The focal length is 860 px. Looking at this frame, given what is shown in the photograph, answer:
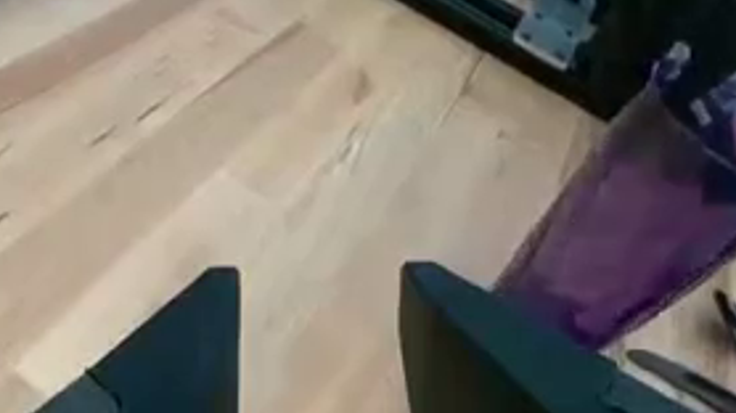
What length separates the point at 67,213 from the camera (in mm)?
403

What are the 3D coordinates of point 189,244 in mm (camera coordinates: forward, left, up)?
(425, 90, -19)

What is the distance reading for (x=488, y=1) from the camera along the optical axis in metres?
0.77

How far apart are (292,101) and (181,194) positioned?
0.444 feet

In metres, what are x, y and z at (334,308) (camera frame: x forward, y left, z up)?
(0.439, 0.018, -0.051)

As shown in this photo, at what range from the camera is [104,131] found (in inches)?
18.02

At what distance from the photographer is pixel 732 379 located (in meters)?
0.55

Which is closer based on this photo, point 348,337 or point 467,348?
point 467,348

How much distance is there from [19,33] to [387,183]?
24.2 cm

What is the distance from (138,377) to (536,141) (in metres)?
0.61

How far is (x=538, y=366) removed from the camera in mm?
79

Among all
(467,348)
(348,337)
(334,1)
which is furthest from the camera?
(334,1)

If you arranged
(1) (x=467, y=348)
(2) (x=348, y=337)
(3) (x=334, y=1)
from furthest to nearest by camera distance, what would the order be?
(3) (x=334, y=1) > (2) (x=348, y=337) > (1) (x=467, y=348)

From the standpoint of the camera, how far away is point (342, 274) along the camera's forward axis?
46.0 centimetres

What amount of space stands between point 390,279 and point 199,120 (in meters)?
0.14

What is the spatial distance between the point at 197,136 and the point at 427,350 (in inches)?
16.28

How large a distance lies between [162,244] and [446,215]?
193 mm

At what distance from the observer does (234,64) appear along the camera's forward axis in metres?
0.56

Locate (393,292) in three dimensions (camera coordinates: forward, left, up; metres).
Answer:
(0.467, -0.012, -0.045)

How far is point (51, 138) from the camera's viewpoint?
434mm

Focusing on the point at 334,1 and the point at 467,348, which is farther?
the point at 334,1

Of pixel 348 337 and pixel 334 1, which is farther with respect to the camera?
pixel 334 1

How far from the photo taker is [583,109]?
29.06 inches
